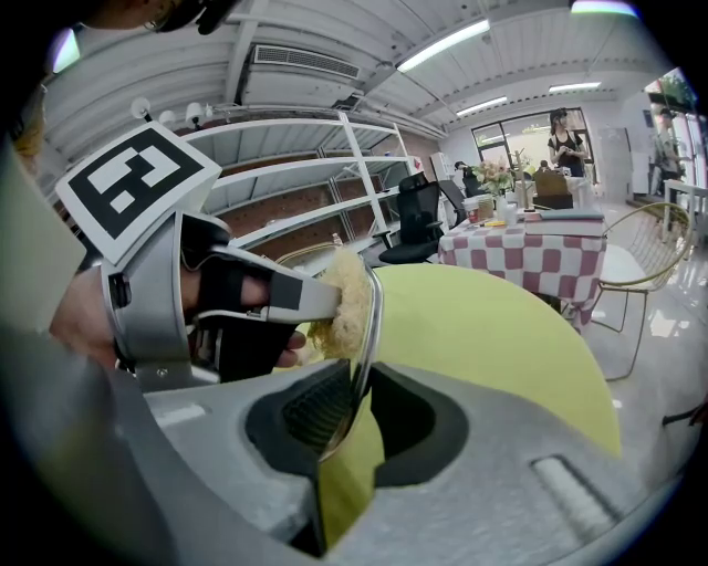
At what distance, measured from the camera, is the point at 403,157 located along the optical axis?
2.017 m

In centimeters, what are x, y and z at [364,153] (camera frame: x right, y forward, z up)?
(7.5, 229.3, 191.7)

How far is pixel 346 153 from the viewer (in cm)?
211.2

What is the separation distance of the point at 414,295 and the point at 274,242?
5.769ft

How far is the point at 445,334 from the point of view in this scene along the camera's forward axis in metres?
0.176

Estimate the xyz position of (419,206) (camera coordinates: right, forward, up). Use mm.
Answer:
(611, 1577, 697)

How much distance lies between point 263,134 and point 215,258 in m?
1.709

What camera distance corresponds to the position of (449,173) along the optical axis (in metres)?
4.039

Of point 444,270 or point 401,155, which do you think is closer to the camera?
point 444,270

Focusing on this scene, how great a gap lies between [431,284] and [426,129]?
200.29 inches

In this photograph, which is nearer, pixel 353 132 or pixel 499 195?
pixel 499 195

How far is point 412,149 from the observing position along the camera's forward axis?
11.027 feet

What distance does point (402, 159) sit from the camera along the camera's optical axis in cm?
200.3

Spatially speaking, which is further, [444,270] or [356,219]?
[356,219]

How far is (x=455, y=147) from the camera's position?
4030mm

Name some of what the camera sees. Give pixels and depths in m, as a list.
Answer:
- scrubber (346, 304): 0.122 m

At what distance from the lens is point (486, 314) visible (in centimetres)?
17.4

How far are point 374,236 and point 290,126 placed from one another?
1283 millimetres
